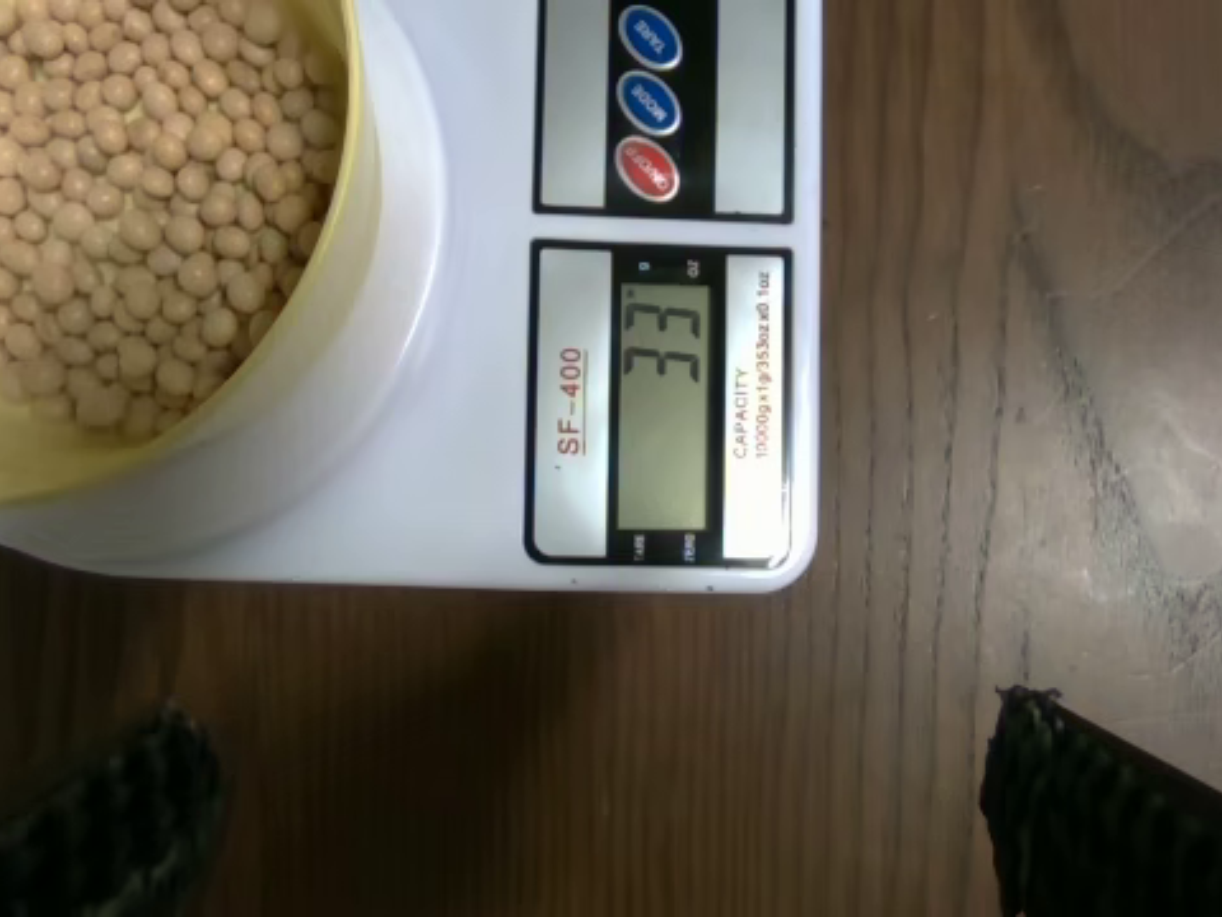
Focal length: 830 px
Q1. How big is the display near [663, 447] along its longest side?
(A) 5 cm (B) 2 cm
A1. (A) 5 cm

